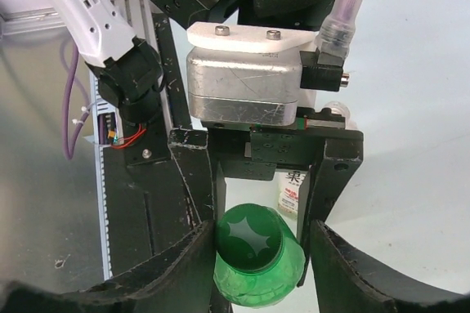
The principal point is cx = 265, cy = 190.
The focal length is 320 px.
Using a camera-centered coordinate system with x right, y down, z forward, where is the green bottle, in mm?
(-2, 29, 135)
